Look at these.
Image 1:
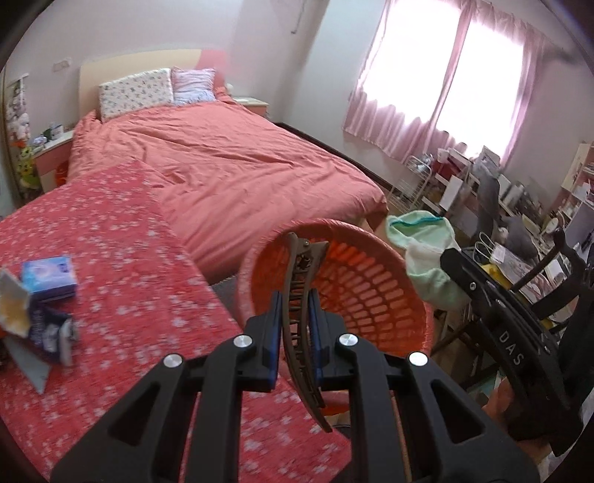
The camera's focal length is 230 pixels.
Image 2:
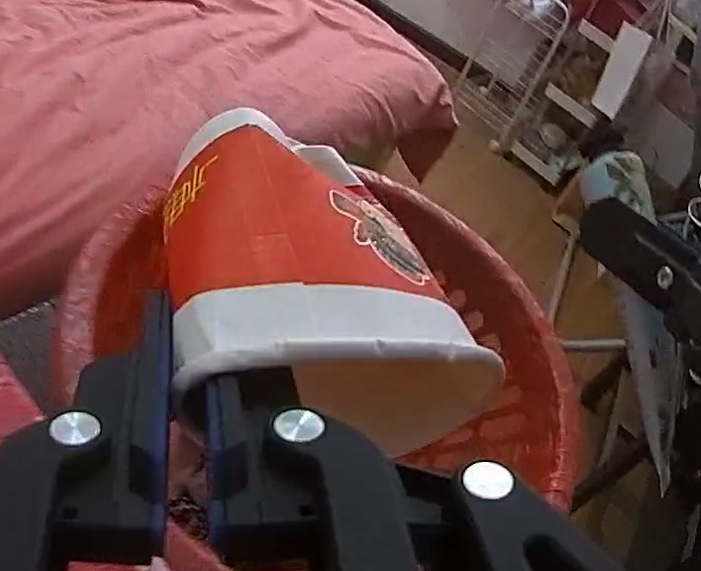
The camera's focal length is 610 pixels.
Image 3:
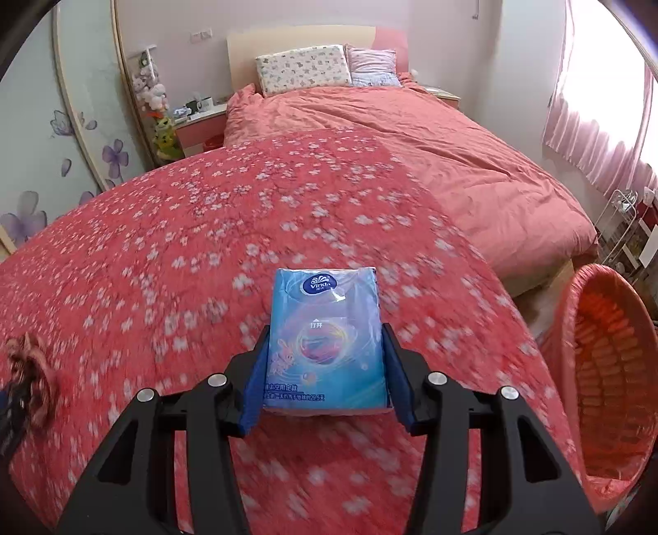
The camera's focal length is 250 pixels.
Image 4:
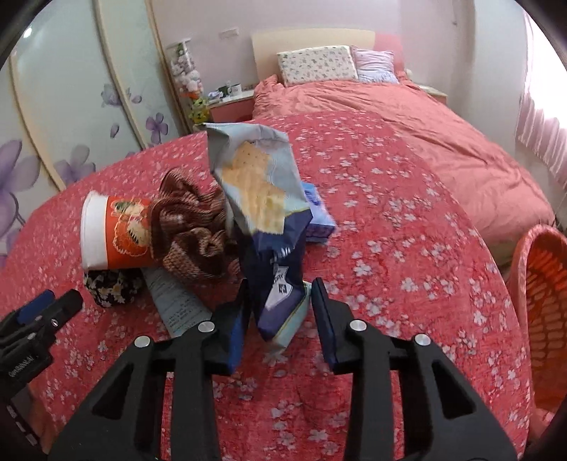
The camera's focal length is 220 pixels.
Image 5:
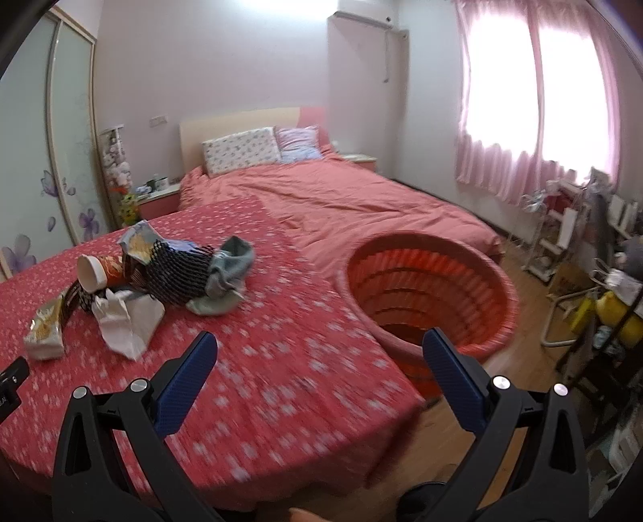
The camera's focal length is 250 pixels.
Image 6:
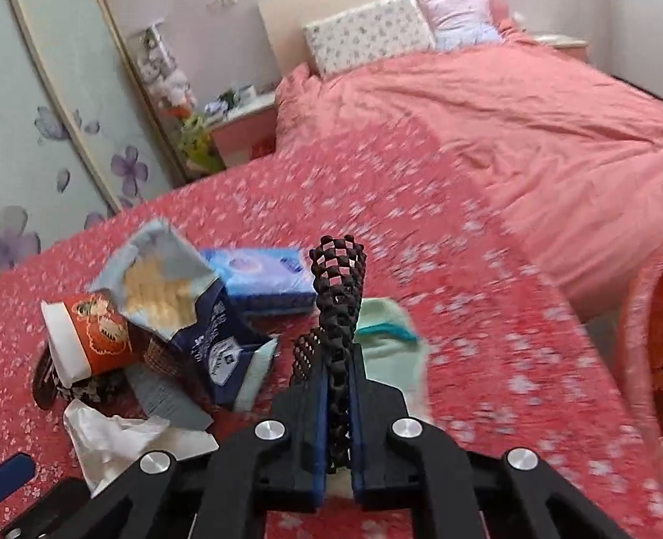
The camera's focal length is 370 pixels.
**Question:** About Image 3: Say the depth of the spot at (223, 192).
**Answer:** I'd say 22.7 cm.

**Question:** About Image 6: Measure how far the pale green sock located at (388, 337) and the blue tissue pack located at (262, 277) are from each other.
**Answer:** My estimate is 8.6 cm.

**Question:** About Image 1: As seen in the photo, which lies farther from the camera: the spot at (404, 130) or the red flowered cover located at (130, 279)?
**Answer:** The spot at (404, 130) is deeper.

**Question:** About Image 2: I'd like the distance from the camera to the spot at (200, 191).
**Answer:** I'd say 13.7 cm.

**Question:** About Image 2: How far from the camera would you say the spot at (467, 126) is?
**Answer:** Estimated at 208.6 cm.

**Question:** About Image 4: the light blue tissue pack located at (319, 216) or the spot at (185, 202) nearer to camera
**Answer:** The spot at (185, 202) is nearer the lens.

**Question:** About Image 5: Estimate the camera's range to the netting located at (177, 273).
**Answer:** 25.9 cm or so.

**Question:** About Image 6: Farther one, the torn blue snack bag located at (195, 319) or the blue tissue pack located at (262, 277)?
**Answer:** My answer is the blue tissue pack.

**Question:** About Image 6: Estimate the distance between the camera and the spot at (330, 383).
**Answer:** Roughly 10.1 cm from the viewpoint.

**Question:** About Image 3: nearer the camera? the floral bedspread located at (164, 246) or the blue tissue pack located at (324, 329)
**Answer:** The blue tissue pack is closer.

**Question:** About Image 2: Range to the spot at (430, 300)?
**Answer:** Close to 12.2 cm.

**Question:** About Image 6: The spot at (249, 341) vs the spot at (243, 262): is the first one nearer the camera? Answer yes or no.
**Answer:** yes

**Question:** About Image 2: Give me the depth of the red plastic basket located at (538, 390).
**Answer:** Roughly 34.5 cm from the viewpoint.

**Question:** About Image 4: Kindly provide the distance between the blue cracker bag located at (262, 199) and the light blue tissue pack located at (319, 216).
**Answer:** Close to 6.2 cm.

